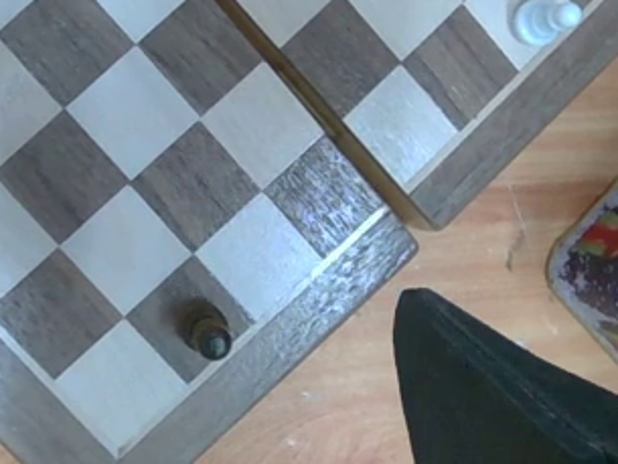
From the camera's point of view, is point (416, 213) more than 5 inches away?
yes
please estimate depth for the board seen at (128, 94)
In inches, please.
10.5 inches
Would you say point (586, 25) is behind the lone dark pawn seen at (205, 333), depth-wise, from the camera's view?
yes
